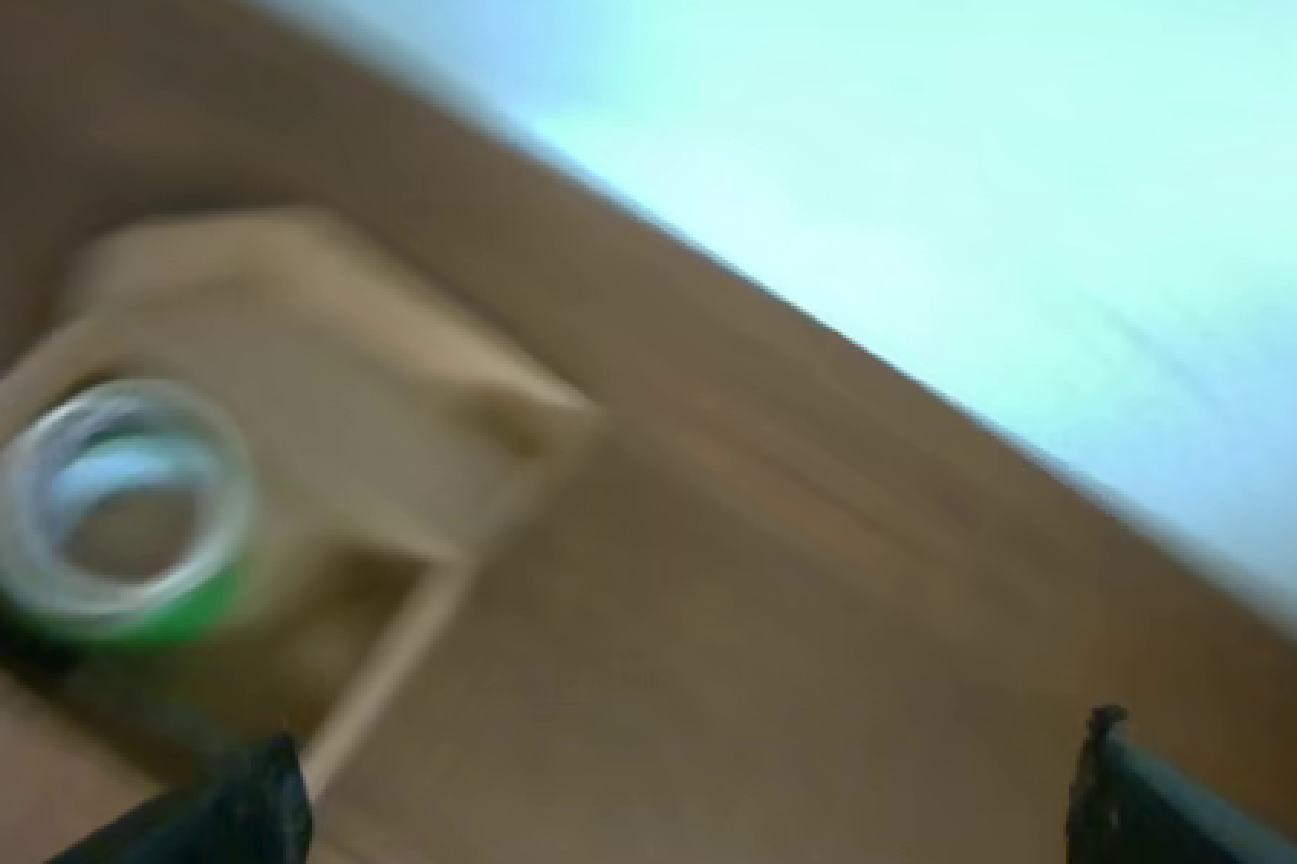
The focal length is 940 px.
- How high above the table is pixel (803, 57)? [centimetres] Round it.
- 17 centimetres
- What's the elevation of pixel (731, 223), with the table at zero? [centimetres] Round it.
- 3 centimetres
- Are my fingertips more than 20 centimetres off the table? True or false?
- true
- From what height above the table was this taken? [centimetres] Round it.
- 49 centimetres
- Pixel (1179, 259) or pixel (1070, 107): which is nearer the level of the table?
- pixel (1179, 259)
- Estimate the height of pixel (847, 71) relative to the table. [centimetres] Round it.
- 18 centimetres
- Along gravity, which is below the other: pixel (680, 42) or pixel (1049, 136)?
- pixel (680, 42)
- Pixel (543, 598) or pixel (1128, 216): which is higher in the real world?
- pixel (1128, 216)
